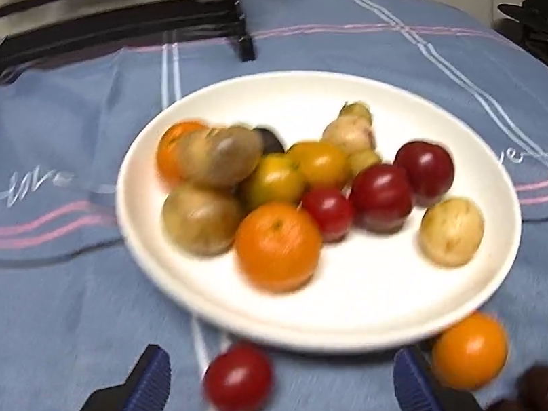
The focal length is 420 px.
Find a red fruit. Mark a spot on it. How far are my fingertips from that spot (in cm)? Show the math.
Where the fingertips would meet: at (279, 351), depth ≈ 13.1 cm
Red fruit: at (237, 378), depth ≈ 16.6 cm
Ahead = object depth - fingertip depth = 16.6 - 13.1 = 3.5 cm
Right of the fingertips ≈ -1.7 cm
Down from the fingertips ≈ 2.2 cm
Total distance = sqrt(ahead^2 + right^2 + down^2) = sqrt(3.5^2 + (-1.7)^2 + 2.2^2) = 4.5 cm
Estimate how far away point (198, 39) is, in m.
0.489
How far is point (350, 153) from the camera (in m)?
0.276
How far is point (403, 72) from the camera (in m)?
0.411
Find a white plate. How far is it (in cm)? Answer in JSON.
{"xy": [348, 301], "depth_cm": 21.8}
